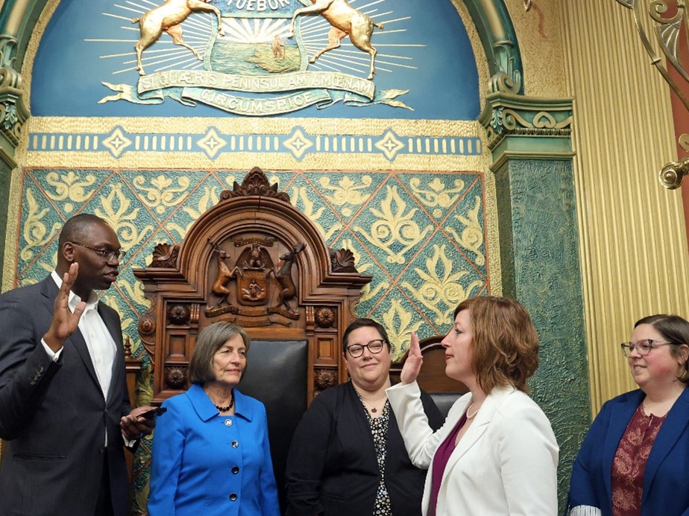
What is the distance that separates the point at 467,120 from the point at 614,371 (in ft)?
5.39

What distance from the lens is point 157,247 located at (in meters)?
4.67

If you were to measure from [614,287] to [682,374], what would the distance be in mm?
1654

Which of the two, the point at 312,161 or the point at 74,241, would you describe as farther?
the point at 312,161

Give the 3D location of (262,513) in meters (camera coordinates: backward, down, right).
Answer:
(-3.57, 1.03, -0.33)

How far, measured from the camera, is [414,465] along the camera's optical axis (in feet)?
11.1

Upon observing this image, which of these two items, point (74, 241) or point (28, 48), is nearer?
point (74, 241)

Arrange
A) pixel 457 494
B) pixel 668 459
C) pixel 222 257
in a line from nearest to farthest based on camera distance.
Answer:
pixel 457 494 → pixel 668 459 → pixel 222 257

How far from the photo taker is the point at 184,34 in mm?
5177

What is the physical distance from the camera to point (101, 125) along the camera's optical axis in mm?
4983

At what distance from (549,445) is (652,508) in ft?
2.34

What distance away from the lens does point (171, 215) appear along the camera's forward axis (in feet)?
16.0

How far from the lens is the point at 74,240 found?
3255 millimetres

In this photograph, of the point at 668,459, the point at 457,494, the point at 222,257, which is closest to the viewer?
the point at 457,494

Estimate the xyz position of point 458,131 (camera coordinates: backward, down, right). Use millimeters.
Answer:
(-5211, -743, 662)

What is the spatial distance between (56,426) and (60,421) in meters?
0.02

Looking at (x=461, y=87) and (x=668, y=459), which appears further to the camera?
(x=461, y=87)

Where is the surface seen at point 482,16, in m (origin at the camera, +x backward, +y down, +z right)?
(-5.22, -1.42, 0.80)

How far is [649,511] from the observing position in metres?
2.97

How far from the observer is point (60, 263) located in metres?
3.27

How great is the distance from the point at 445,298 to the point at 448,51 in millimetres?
1538

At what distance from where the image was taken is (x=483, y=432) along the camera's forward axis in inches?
100.0

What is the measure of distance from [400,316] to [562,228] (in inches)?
39.3
